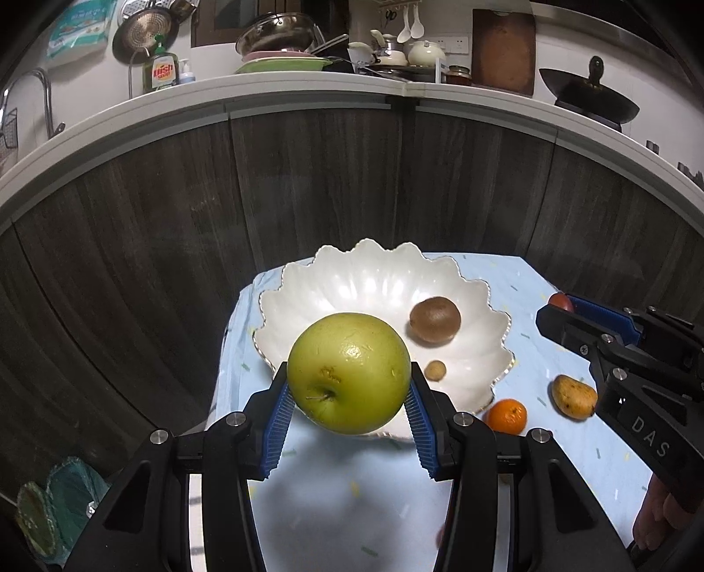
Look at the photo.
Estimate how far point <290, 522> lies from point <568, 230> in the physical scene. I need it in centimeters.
64.5
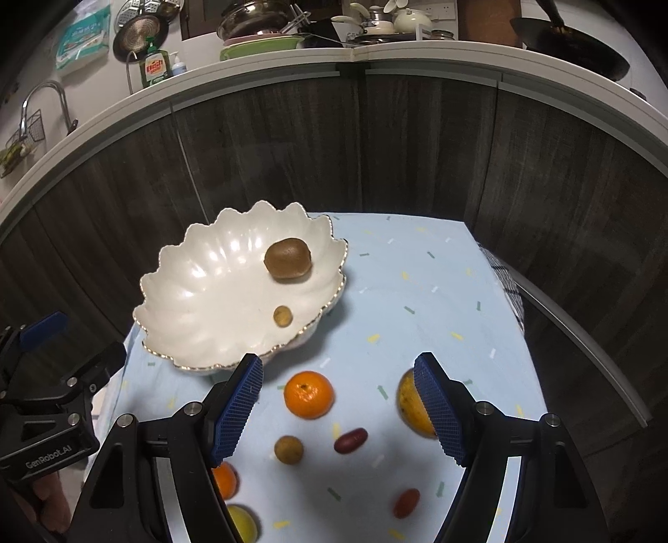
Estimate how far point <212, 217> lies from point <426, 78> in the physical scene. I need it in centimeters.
55.7
